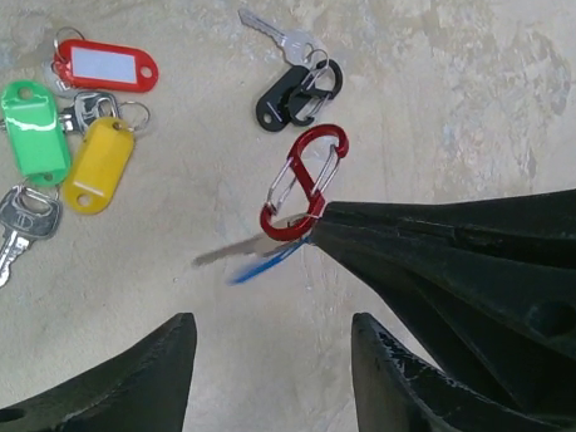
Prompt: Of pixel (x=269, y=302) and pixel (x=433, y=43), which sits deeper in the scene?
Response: pixel (x=433, y=43)

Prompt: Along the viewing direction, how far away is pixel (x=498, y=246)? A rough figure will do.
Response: approximately 12 centimetres

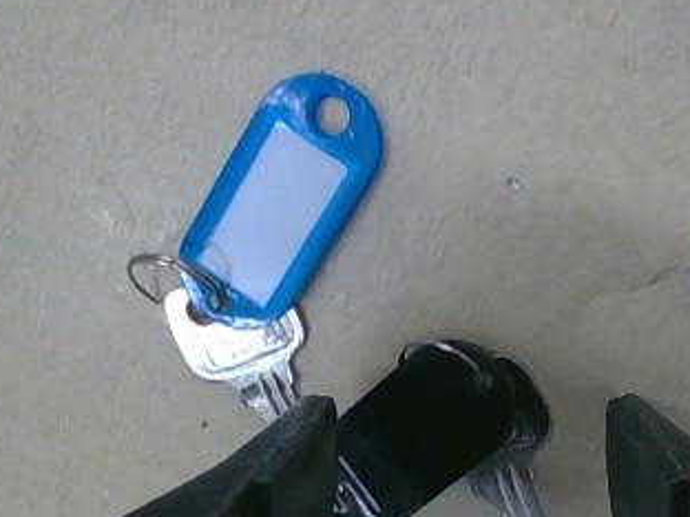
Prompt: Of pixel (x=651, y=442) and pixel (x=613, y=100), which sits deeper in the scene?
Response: pixel (x=613, y=100)

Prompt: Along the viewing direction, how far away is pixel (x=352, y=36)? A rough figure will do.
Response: approximately 14 centimetres

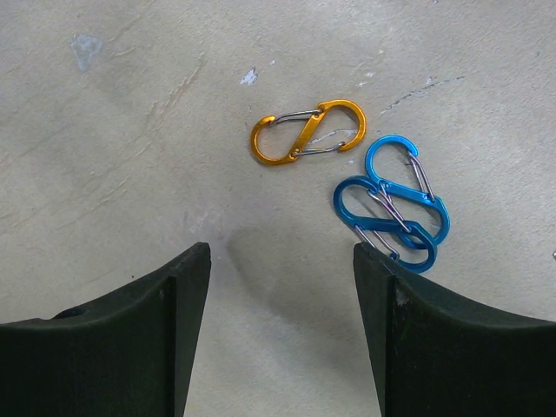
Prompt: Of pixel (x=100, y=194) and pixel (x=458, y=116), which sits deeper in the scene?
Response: pixel (x=100, y=194)

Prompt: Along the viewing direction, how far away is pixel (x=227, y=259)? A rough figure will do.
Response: approximately 17 centimetres

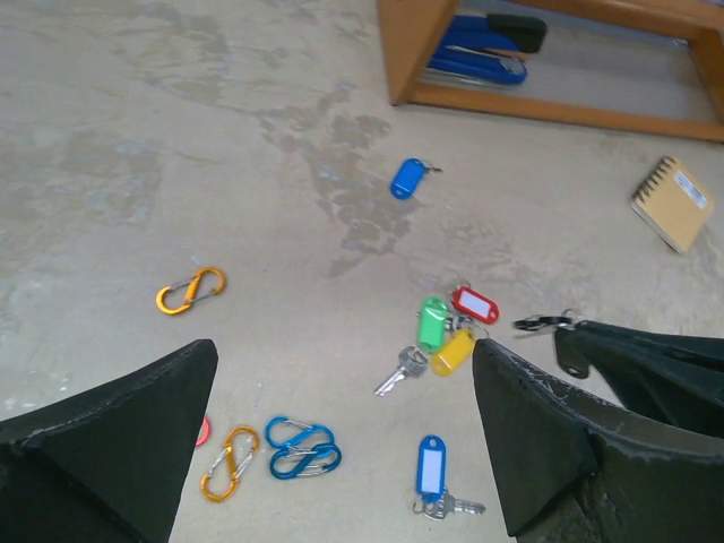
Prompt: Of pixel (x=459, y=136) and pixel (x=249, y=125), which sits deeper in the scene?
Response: pixel (x=459, y=136)

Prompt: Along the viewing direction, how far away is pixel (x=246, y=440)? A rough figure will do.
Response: approximately 31 centimetres

